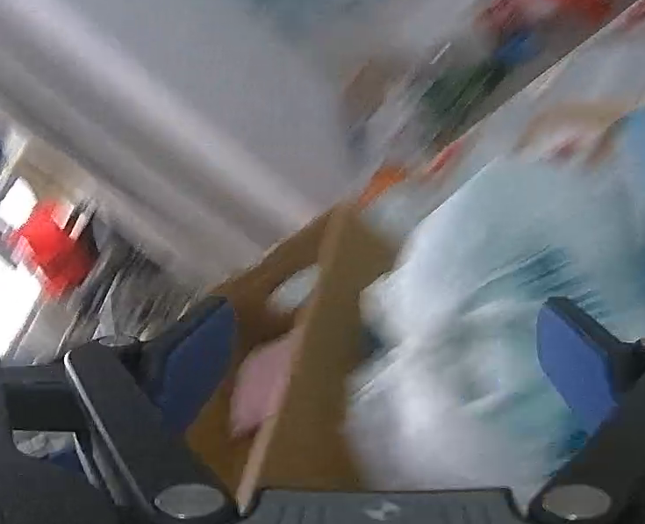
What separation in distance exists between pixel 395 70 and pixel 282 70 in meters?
0.358

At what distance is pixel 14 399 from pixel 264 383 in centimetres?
58.8

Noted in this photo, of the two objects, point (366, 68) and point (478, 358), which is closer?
point (478, 358)

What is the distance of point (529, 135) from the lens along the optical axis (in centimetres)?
59.4

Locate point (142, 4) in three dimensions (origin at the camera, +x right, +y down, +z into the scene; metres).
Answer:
(-0.512, -0.693, 1.683)

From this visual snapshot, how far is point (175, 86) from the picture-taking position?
1672 millimetres

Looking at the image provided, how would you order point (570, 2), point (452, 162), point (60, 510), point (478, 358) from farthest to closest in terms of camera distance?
point (570, 2)
point (452, 162)
point (478, 358)
point (60, 510)

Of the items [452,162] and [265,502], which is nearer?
[265,502]

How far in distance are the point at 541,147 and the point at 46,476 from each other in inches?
22.18

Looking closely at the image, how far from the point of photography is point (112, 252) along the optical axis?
2071 millimetres

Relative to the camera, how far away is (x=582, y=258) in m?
0.330

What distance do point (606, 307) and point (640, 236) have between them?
0.169 feet

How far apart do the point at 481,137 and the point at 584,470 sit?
646 mm

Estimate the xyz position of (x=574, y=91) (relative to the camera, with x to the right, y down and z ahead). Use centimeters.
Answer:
(23.8, -15.7, 57.7)

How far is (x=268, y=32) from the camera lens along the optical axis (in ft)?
6.450

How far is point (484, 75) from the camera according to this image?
1.840 meters

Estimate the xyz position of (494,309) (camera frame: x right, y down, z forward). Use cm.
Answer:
(9.0, 2.6, 34.0)

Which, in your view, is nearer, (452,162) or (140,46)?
(452,162)

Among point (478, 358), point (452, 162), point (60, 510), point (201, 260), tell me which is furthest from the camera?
point (201, 260)

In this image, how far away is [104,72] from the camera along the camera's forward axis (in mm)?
1658

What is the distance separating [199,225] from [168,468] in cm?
184.1

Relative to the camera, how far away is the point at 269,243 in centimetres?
190.2

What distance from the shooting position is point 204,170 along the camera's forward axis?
1829mm
